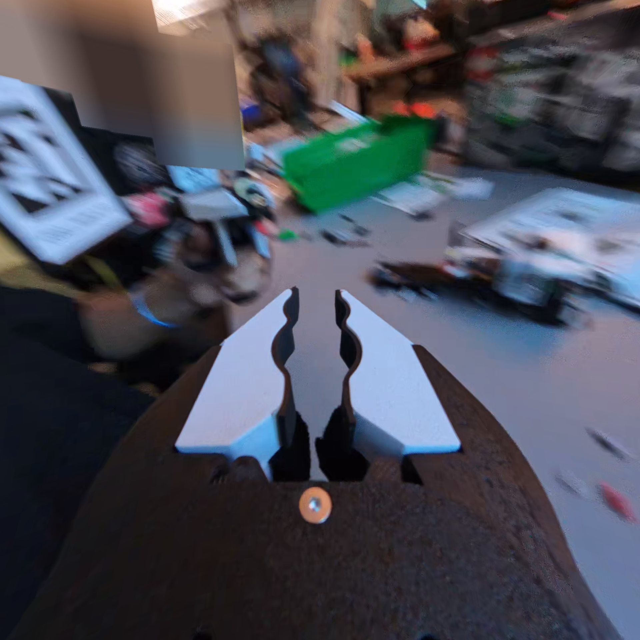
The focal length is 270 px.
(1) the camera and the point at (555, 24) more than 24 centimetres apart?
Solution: Yep.
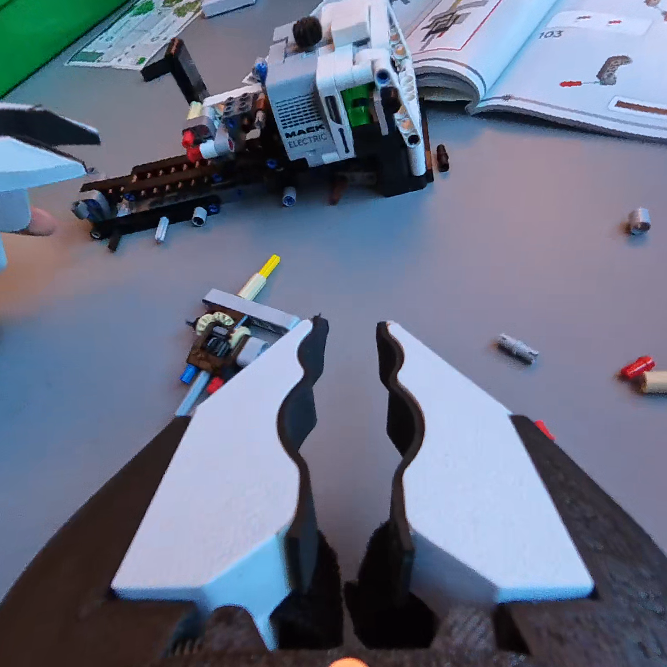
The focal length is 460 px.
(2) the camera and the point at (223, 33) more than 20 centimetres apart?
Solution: Yep.
